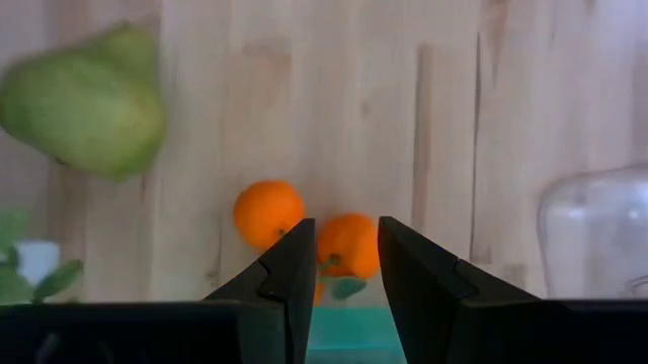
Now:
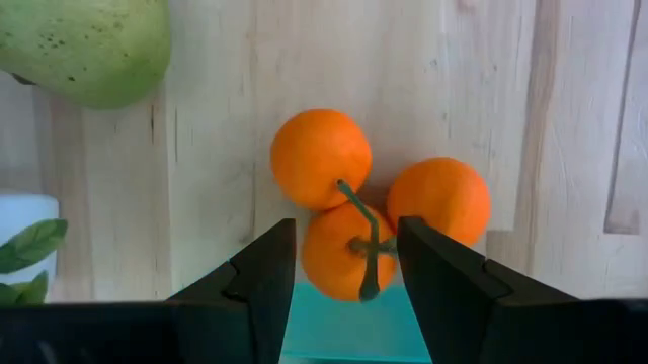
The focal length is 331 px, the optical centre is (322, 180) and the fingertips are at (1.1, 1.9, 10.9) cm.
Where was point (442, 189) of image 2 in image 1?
[351, 235]
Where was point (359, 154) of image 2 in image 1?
[296, 211]
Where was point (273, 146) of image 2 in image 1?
[235, 206]
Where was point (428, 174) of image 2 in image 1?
[342, 225]
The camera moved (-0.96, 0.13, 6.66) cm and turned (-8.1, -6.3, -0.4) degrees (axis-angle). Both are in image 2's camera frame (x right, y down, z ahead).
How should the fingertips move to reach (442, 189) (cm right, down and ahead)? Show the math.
Match in image 1: (351, 235)
Lens distortion: small
Without the rotation = (351, 235) rotated by (8.1, 6.3, 0.4) degrees = (387, 188)
Parallax in x = 387 − 442 = -55 px
Pixels from centre = 387 − 322 = 65 px
Depth = (focal length × move right − pixels from centre × move ahead) ÷ parallax = (331 × (-0.96) − 65 × 6.66) ÷ (-55) = (-317.76 − 432.9) ÷ (-55) = -750.66 ÷ (-55) = 13.6 cm
Right of the camera = (x − centre x) × depth ÷ focal length = (442 − 322) × 13.6 ÷ 331 = 4.9 cm
Down from the camera = (y − centre y) × depth ÷ focal length = (189 − 180) × 13.6 ÷ 331 = 0.4 cm
Offset = (right, down, depth) − fingertips = (4.9, 0.4, 13.6) − (1.1, 1.9, 10.9) = (3.8, -1.5, 2.7) cm
Between the fingers? no
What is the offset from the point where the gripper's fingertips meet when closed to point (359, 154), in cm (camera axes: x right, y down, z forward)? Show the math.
Match in image 1: (296, 211)
Lens distortion: small
Without the rotation = (296, 211) rotated by (8.1, 6.3, 0.4) degrees = (332, 164)
Parallax in x = 332 − 359 = -27 px
Pixels from centre = 332 − 322 = 10 px
Depth = (focal length × move right − pixels from centre × move ahead) ÷ parallax = (331 × (-0.96) − 10 × 6.66) ÷ (-27) = (-317.76 − 66.6) ÷ (-27) = -384.36 ÷ (-27) = 14.2 cm
Right of the camera = (x − centre x) × depth ÷ focal length = (359 − 322) × 14.2 ÷ 331 = 1.6 cm
Down from the camera = (y − centre y) × depth ÷ focal length = (154 − 180) × 14.2 ÷ 331 = -1.1 cm
Offset = (right, down, depth) − fingertips = (1.6, -1.1, 14.2) − (1.1, 1.9, 10.9) = (0.5, -3.0, 3.3) cm
Between the fingers? no
